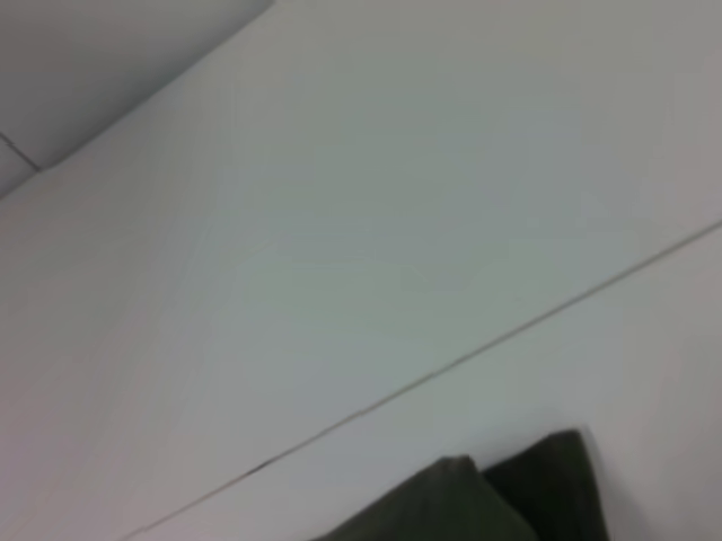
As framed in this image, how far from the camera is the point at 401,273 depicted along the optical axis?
14.83 inches

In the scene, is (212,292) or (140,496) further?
(212,292)

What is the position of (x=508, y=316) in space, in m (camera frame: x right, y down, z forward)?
(0.065, 0.020, 0.318)

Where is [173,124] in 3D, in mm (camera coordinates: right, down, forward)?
(-201, -154, 711)

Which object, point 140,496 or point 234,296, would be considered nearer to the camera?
point 140,496

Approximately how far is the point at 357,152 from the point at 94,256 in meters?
0.280

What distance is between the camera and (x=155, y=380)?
44.2 cm

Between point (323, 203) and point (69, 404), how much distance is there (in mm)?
226

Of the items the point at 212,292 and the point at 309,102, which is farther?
the point at 309,102

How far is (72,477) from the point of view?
0.424 m

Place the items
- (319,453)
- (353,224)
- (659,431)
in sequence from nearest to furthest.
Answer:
(659,431) < (319,453) < (353,224)

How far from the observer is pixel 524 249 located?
338 millimetres

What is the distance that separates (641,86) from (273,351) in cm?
24.8

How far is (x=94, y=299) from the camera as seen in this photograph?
56.2 cm

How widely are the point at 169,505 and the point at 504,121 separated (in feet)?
0.942

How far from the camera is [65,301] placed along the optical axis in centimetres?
58.8

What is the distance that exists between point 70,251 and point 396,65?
35.5 cm

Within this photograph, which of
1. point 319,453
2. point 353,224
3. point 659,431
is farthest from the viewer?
point 353,224

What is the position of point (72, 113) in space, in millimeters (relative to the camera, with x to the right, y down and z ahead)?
(-345, -188, 808)

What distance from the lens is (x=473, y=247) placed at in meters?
0.358

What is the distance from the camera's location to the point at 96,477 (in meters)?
0.412

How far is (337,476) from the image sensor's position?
31.3cm

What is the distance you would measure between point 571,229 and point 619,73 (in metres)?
0.111
